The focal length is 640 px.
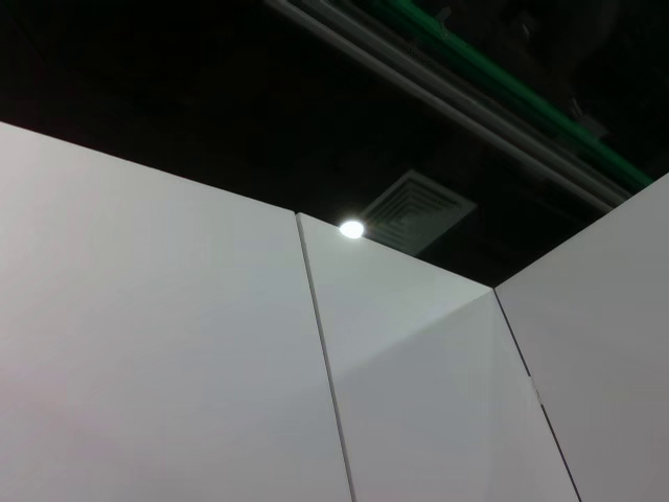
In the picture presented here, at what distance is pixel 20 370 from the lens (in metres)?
0.45

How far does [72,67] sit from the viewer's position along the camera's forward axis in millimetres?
1811

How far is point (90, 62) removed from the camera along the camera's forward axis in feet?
6.00

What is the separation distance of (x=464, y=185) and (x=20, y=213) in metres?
2.29

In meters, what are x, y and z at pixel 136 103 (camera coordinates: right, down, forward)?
(-0.586, -0.464, 1.966)

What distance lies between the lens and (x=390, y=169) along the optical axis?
2.48 m

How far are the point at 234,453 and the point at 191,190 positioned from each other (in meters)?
0.28

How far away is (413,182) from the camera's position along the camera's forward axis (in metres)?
2.57

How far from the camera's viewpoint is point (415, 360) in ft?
2.44

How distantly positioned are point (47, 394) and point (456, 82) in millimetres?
1944

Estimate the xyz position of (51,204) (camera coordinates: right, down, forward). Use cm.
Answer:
(-23.6, -4.3, 55.0)

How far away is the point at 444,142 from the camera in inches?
95.88

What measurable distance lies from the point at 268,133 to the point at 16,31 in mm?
815

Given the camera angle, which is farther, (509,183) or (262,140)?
(509,183)

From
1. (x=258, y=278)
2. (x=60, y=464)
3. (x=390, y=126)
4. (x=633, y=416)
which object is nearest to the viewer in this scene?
(x=60, y=464)

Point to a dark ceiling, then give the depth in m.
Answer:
[158,85], 1.951 m

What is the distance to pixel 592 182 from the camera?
2.70 m

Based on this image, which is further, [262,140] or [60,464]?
[262,140]
